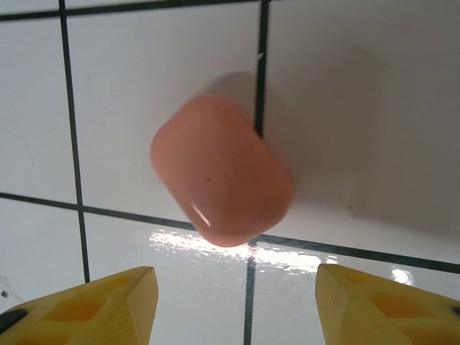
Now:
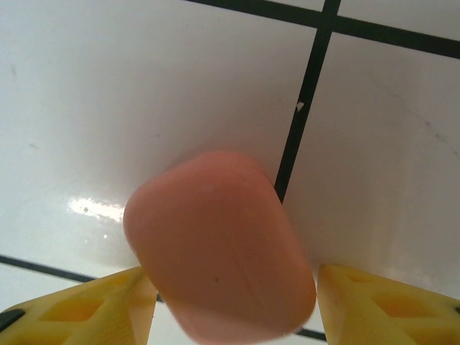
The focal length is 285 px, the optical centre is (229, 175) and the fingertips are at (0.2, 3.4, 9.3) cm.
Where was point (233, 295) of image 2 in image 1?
[222, 190]
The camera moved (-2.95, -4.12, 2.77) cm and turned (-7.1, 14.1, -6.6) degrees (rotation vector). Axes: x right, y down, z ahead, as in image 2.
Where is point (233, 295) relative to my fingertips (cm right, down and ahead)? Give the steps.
Same point in image 1: (222, 190)
Lens distortion: small
With the camera's turn undone = (222, 190) rotated by (7.1, -14.1, 6.6) degrees = (150, 149)
Parallax in y = 149 - 295 = -146 px
Pixels from centre = 149 - 175 = -26 px
Depth = (focal length × move down - pixels from centre × move ahead) / parallax = (285 × (-4.12) - (-26) × 2.77) / (-146) = (-1174.2 - (-72.02)) / (-146) = -1102.18 / (-146) = 7.5 cm
Right of the camera = (x - centre x) × depth / focal length = (233 - 229) × 7.5 / 285 = 0.1 cm
Down from the camera = (y - centre y) × depth / focal length = (295 - 175) × 7.5 / 285 = 3.2 cm
From the fingertips = (right, down, depth) - fingertips = (0.1, 3.2, 7.5) - (0.2, 3.4, 9.3) = (-0.1, -0.2, -1.8) cm
Between the fingers? maybe
